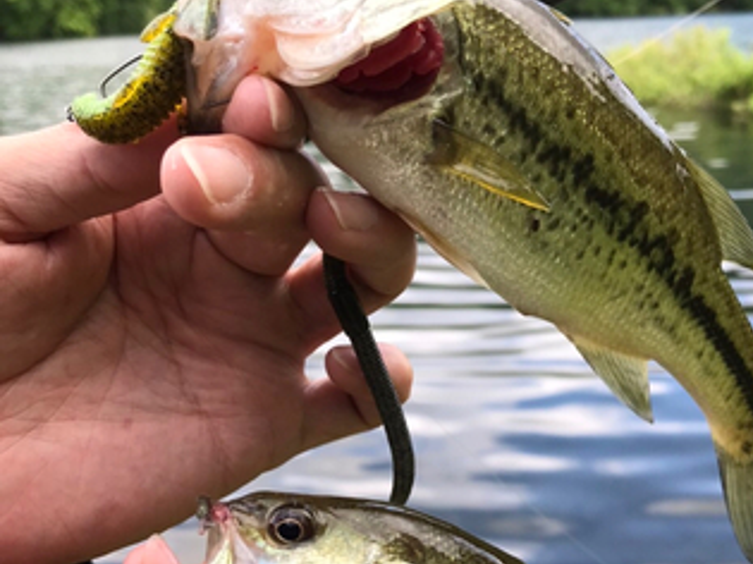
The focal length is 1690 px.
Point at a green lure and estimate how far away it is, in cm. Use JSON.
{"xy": [139, 89], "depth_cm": 31.8}
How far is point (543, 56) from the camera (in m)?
0.337
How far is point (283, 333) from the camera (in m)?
0.452
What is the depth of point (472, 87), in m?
0.330
